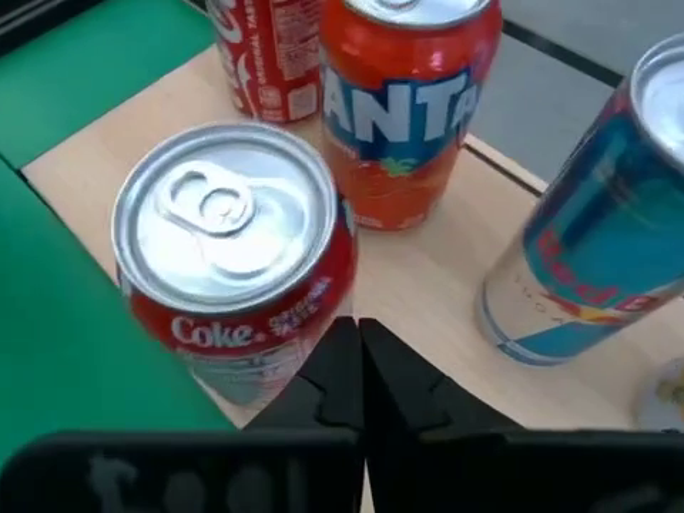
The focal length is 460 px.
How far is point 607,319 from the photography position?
0.162 metres

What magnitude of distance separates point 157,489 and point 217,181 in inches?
3.84

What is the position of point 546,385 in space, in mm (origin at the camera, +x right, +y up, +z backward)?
(96, -61, -224)

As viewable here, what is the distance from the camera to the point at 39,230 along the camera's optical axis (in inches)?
12.02

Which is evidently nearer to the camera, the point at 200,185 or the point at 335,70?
the point at 200,185

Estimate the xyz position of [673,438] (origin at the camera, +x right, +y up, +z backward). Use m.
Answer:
(0.025, -0.014, -0.037)

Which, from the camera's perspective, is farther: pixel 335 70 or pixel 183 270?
pixel 335 70

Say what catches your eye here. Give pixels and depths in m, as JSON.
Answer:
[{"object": "Coke can", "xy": [237, 271], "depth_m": 0.112}]

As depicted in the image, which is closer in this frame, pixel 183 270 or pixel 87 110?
pixel 183 270

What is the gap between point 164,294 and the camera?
0.370ft

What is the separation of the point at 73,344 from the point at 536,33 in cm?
172.4

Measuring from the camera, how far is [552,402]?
0.220 meters

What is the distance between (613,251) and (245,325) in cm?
10.3

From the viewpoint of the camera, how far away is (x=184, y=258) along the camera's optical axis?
11.6cm

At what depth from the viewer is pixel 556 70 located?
60.38 inches

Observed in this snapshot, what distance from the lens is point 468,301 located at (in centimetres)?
24.3

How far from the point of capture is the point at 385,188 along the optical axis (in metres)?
0.215
